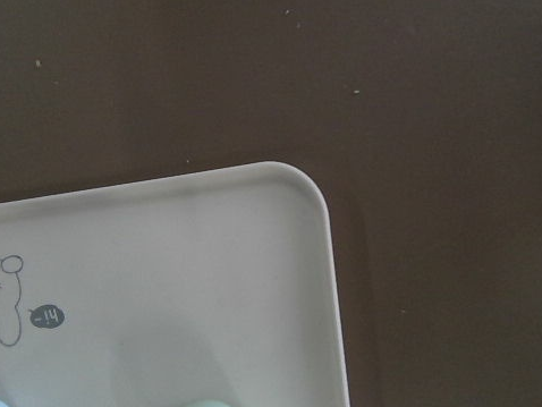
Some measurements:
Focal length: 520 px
Can you tell me which is farther away, the surface at column 217, row 374 or the surface at column 455, row 9?
The surface at column 217, row 374.
So how far is the surface at column 327, row 48 from the surface at column 129, row 146? Measure in centimetres.
About 14.0 cm.
What's the distance from my viewpoint to the surface at column 327, row 48? Measure in centimetres.
About 29.8 cm.
I need to know which is nearer the camera, the surface at column 256, row 74 or the surface at column 13, row 147.
The surface at column 256, row 74.
Does the surface at column 129, row 146 lie beyond 82 cm of the camera? Return a boolean.
False
Please give distance of the surface at column 455, row 9 from the surface at column 158, row 405. Measure in centimetres.
About 29.5 cm.
